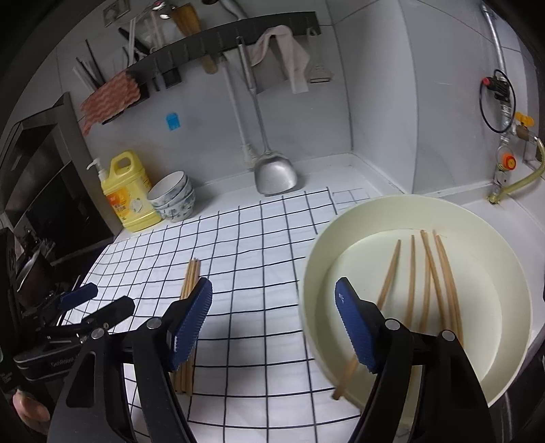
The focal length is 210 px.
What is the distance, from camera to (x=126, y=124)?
15.79 inches

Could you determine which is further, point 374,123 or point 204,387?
point 374,123

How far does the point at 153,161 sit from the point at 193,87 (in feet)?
0.74

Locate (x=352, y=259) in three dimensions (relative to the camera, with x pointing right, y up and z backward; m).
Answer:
(0.105, -0.035, -0.264)

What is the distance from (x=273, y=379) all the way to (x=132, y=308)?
15.9 centimetres

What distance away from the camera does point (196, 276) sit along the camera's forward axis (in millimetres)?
329

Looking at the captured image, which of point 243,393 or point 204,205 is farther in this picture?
point 204,205

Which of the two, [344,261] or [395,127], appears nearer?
[344,261]

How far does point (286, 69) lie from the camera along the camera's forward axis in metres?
0.33

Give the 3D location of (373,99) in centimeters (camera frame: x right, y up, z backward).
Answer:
(20.1, 26.9, -32.5)

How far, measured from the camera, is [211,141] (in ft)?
1.56

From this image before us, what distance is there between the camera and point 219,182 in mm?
537

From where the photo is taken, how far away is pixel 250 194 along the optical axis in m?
0.52

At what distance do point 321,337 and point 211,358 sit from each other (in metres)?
0.14

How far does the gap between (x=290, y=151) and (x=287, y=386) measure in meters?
0.50

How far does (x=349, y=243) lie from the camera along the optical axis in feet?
0.91

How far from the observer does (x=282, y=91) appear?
16.19 inches
